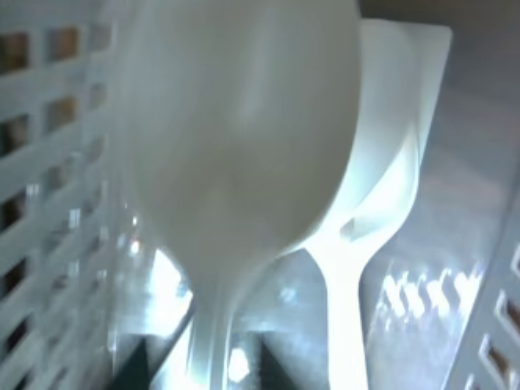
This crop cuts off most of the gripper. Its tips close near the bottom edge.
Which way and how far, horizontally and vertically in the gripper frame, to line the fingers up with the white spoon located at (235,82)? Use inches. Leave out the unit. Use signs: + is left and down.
(-0.4, -1.6)
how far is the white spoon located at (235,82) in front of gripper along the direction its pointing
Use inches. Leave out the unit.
2.3
